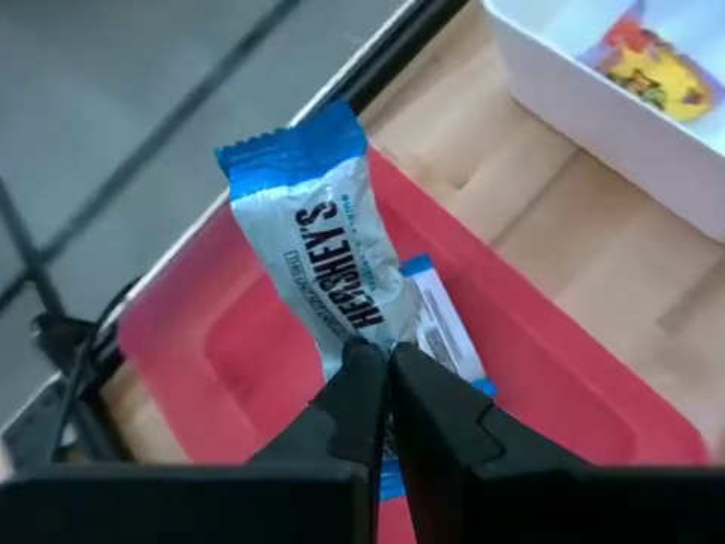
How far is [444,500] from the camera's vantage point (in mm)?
68

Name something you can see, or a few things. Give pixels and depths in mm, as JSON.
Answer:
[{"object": "blue-and-silver bar", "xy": [327, 247], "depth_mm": 94}]

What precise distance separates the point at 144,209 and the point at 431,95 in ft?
4.706

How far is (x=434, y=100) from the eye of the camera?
339 mm

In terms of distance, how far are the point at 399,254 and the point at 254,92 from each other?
4.496 ft

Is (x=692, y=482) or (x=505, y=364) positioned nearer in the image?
(x=692, y=482)

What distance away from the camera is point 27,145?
185.7cm

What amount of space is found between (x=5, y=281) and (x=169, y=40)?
1054mm

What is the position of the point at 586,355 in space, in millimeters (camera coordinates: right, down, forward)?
(121, 45, 268)

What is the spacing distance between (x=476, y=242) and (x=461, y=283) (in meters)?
0.027

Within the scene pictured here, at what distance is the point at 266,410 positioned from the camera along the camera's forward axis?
317mm

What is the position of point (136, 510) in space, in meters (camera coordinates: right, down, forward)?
(-0.017, 0.017, 0.035)

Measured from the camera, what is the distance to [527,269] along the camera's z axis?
290 mm

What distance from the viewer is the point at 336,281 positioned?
9.8 cm

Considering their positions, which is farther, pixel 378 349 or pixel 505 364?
pixel 505 364

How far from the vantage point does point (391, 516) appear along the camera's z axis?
0.276 metres

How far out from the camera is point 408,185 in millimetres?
329

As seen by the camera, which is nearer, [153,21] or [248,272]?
[248,272]
